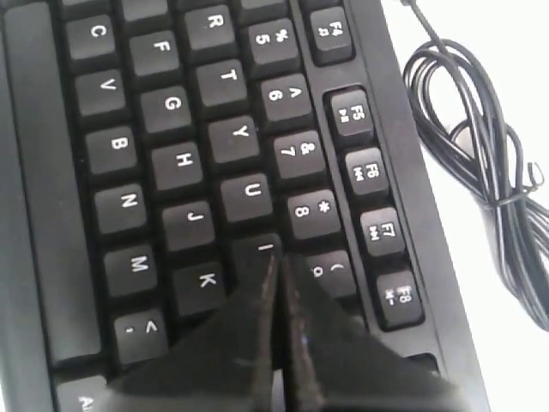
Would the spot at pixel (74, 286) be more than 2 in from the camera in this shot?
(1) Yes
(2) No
1

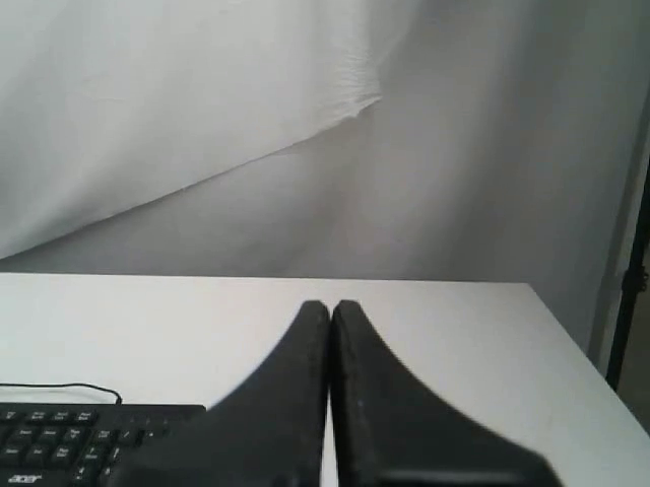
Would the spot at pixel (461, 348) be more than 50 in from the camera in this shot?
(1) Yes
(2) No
2

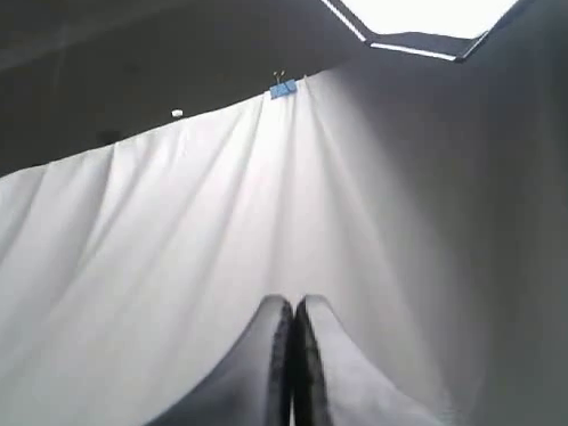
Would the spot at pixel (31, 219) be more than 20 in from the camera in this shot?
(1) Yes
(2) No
1

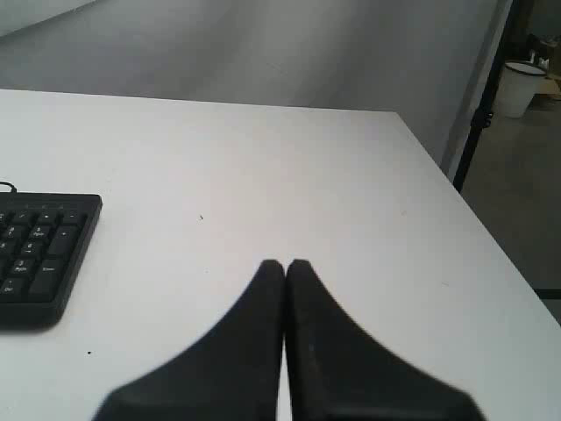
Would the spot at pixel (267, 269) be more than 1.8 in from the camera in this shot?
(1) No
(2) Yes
2

